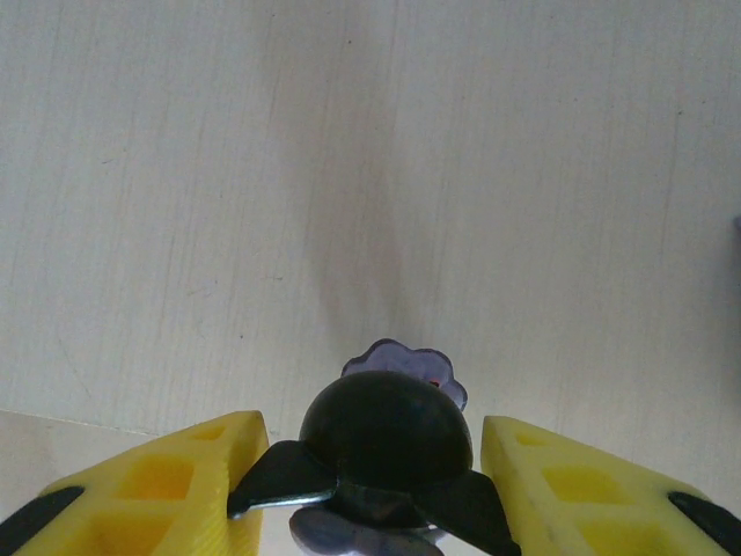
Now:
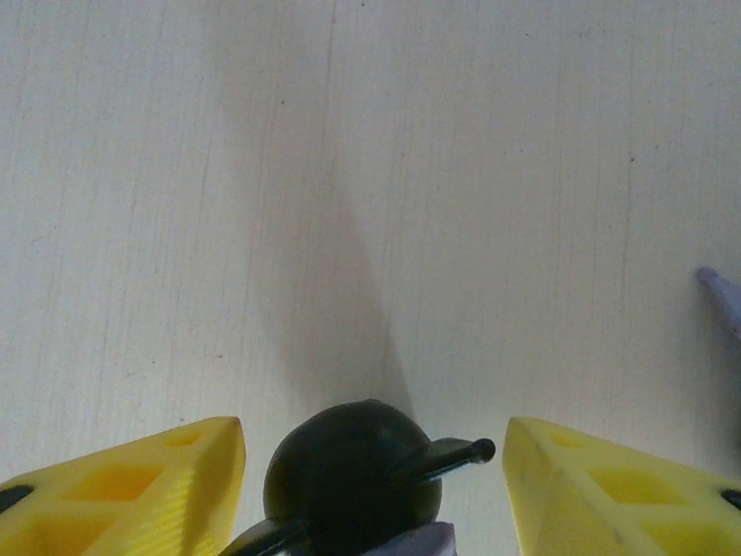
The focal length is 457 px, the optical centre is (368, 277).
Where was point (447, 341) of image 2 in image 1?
[504, 211]
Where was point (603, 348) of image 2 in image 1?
[649, 222]
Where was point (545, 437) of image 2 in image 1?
on the gripper
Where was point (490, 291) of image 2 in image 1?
[546, 167]
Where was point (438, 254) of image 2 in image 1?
[499, 131]
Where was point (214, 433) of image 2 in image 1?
on the gripper
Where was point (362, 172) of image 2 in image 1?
[431, 54]
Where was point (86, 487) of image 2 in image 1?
on the gripper
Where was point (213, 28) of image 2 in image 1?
out of view
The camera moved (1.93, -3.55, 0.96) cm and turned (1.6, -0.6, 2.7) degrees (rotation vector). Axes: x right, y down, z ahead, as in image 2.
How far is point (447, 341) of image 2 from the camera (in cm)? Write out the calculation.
Same point in image 1: (504, 211)
Lens distortion: small
Without the rotation = (504, 211) rotated by (-1.6, 0.6, -2.7) degrees = (506, 217)
Disparity in y = 217 - 341 = -124 px
Pixels from centre = 217 - 277 = -60 px
Depth = (focal length × move down - pixels from centre × move ahead) / disparity = (457 × (-3.55) - (-60) × 0.96) / (-124) = (-1622.35 - (-57.6)) / (-124) = -1564.75 / (-124) = 12.6 cm
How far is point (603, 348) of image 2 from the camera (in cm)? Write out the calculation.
Same point in image 1: (649, 222)
Lens distortion: small
Without the rotation = (649, 222) rotated by (-1.6, 0.6, -2.7) degrees = (652, 221)
Disparity in y = 221 - 348 = -127 px
Pixels from centre = 221 - 277 = -56 px
Depth = (focal length × move down - pixels from centre × move ahead) / disparity = (457 × (-3.55) - (-56) × 0.96) / (-127) = (-1622.35 - (-53.76)) / (-127) = -1568.59 / (-127) = 12.4 cm
